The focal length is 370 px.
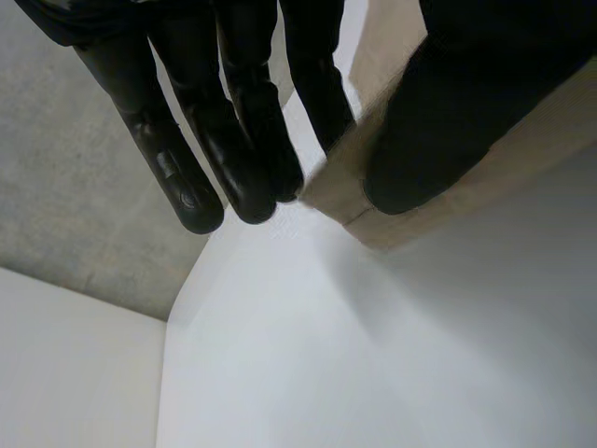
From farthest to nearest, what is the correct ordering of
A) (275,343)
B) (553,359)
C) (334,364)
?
1. (275,343)
2. (334,364)
3. (553,359)

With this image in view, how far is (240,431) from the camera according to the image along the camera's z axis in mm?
249

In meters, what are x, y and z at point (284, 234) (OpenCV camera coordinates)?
(-0.013, 0.007, 0.334)

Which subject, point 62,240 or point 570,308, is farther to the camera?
point 62,240

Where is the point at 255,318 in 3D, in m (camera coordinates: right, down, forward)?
(-0.037, 0.077, 0.309)

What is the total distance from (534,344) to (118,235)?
1.868 ft

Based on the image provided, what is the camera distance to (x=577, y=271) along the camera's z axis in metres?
0.116

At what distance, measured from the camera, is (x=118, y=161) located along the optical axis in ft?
1.724

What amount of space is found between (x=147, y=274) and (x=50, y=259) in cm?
14.0

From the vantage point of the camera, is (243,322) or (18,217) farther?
(18,217)

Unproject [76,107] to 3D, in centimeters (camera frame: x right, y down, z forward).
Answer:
(-30.0, -16.1, 48.8)

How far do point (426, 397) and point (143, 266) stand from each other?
54.0cm

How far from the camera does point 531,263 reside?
5.09 inches

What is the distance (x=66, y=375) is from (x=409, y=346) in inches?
17.54

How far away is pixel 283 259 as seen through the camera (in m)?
0.313

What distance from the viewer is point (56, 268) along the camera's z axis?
1.820ft

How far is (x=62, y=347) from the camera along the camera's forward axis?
18.31 inches

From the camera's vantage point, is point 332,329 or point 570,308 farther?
point 332,329

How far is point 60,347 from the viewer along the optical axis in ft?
1.521

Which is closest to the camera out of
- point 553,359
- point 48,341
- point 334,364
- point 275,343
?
point 553,359

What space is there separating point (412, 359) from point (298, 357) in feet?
0.303

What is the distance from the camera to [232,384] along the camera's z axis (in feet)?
0.956

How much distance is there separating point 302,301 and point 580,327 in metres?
0.167
